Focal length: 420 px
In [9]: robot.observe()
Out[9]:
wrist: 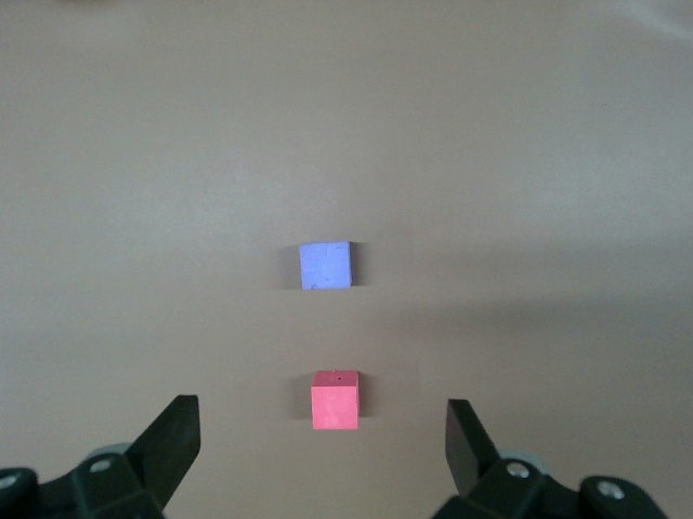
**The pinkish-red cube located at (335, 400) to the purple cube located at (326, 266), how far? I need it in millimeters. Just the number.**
176

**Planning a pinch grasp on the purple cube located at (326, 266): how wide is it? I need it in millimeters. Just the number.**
66

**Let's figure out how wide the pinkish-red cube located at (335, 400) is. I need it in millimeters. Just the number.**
64

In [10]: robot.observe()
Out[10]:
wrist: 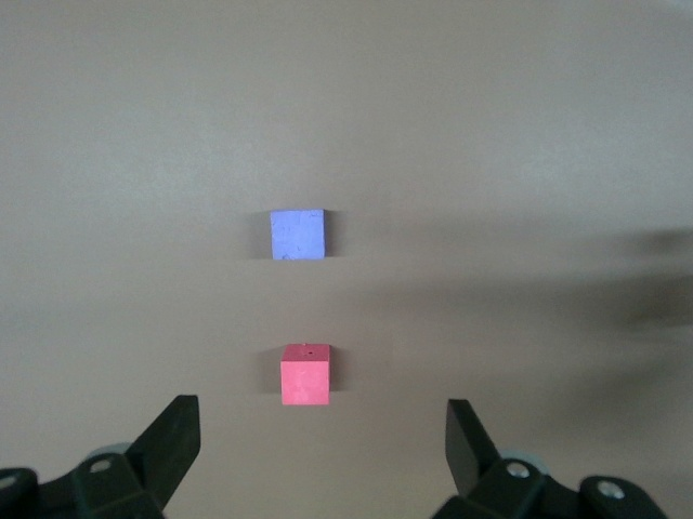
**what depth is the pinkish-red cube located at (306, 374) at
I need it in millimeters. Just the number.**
526

